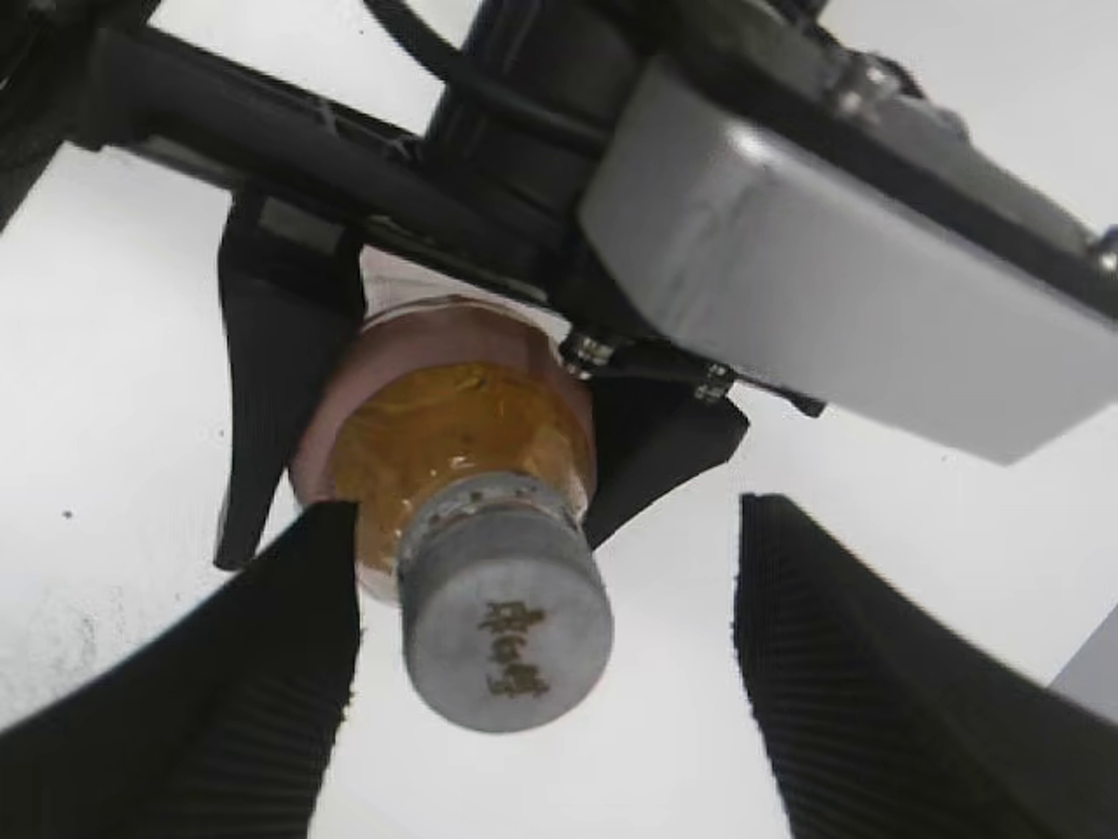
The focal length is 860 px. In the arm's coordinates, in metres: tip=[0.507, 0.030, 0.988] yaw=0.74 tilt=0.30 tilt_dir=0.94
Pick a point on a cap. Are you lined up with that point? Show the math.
Cap: at (509, 631)
Spot straight below the gripper: (554, 566)
Gap right in the picture ≈ -0.008 m
Gap up in the picture ≈ -0.005 m
Picture right, in the arm's axes = (cos(yaw), sin(yaw)) = (cos(0.74), sin(0.74)) = (0.738, 0.674)
Picture up, in the arm's axes = (-sin(yaw), cos(yaw)) = (-0.674, 0.738)
Move = gap right · picture right + gap up · picture up = -0.008 · (0.738, 0.674) + (-0.005) · (-0.674, 0.738) = (-0.003, -0.009) m
Goal = tip + move = (0.507, 0.030) + (-0.003, -0.009) = (0.504, 0.021) m
Length of the move = √((-0.003)² + (-0.009)²) = 0.009 m
Lined up (within 0.02 m)? 0.009 < 0.02, so yes
